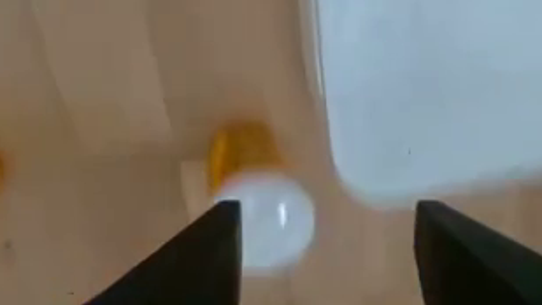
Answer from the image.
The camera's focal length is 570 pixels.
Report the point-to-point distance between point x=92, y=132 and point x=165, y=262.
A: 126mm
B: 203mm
B
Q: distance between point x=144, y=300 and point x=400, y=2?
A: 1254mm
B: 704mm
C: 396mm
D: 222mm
D
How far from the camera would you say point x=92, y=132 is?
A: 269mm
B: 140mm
A
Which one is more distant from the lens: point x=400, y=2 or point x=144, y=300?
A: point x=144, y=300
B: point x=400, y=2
B
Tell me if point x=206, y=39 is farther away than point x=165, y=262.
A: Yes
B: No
A
